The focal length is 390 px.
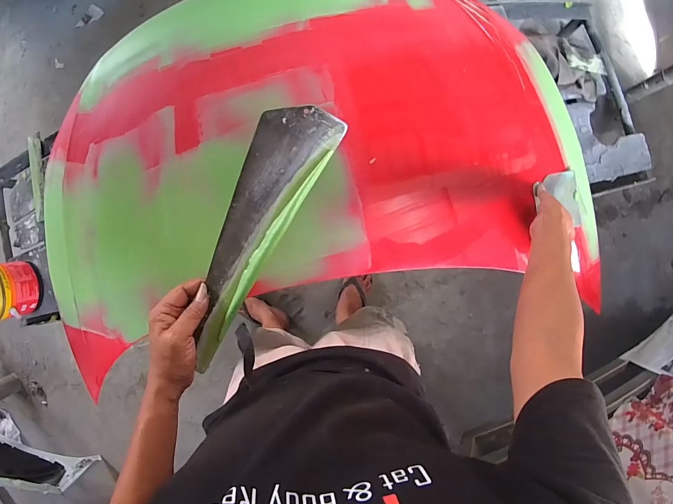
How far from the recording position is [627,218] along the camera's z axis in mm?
1406

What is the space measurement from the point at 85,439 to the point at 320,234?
202.1cm

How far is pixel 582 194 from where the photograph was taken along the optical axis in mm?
710

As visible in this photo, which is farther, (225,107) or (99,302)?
(99,302)

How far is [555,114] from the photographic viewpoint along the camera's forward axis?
0.684 m

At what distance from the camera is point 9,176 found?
0.830m

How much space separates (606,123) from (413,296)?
1.182m

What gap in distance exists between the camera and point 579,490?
0.631 feet

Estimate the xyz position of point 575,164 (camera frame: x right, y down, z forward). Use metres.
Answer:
(0.521, -0.186, 0.705)

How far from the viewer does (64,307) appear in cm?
78.6

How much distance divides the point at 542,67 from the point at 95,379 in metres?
1.325

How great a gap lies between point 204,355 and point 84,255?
1.645 ft

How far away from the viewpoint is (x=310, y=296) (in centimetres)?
147.6

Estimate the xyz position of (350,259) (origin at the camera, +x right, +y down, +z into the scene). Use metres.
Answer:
(0.025, 0.013, 0.675)

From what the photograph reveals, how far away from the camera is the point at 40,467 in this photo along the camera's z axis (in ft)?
4.239

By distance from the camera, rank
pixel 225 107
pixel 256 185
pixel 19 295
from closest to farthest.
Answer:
pixel 256 185, pixel 225 107, pixel 19 295

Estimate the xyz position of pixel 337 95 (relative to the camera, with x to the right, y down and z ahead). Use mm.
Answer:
(5, -272, 631)

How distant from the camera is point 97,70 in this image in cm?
66.1

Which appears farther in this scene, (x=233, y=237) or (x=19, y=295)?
(x=19, y=295)

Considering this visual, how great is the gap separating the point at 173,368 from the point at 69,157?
620 millimetres

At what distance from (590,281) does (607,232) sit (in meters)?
0.960

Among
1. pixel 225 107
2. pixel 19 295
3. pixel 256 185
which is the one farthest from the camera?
pixel 19 295

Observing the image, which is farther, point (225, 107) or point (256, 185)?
point (225, 107)
